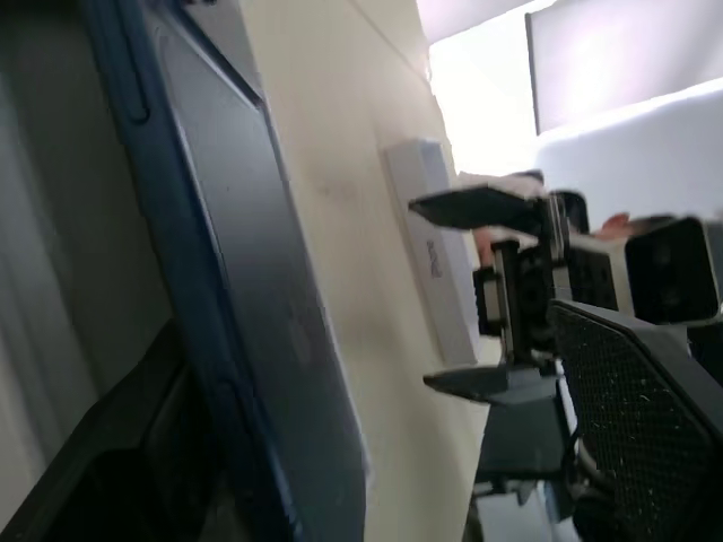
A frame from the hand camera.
### How much farther away does the surface at x=503, y=317 sit than the surface at x=650, y=501 in mm?
149

### Where along the depth axis is the surface at x=120, y=133, counting from the camera in mm?
63

### Please compute the straight-line distance between the surface at x=680, y=258 and the surface at x=131, y=80. Measure in mm.
188

### Estimate the distance from the camera to the surface at x=131, y=80. Measure in mm.
61

### How far is the surface at x=212, y=457 from where the picture was taken in mm?
69

### Compute the depth of the surface at x=680, y=258 in camera coordinates. Measure in mm.
168

